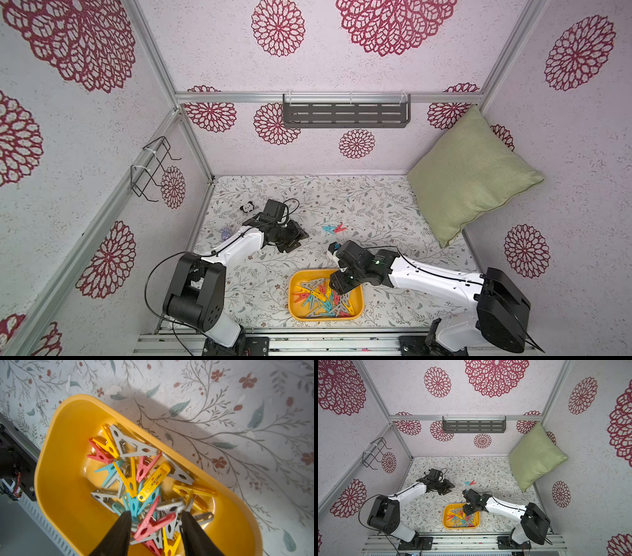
Q: What's the remaining forward stroke to the red peg at (154, 525)? Reply in plain English.
A: 24 mm along the approach axis.
Q: Per the end effector's camera, does it need to go up or down to point at the red peg at (154, 525)? Reply in plain English.
A: Camera frame says down.
